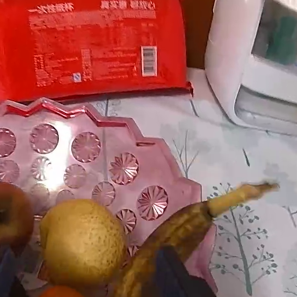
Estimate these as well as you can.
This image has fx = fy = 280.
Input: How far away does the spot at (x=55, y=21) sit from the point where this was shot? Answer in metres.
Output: 0.306 metres
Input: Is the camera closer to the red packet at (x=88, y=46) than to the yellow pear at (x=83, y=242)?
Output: No
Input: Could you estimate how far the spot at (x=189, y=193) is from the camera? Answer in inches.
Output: 8.4 inches
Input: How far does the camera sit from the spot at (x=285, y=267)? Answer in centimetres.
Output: 25.0 centimetres
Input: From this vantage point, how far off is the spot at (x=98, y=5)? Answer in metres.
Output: 0.319 metres
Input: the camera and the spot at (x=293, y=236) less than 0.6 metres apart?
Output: Yes
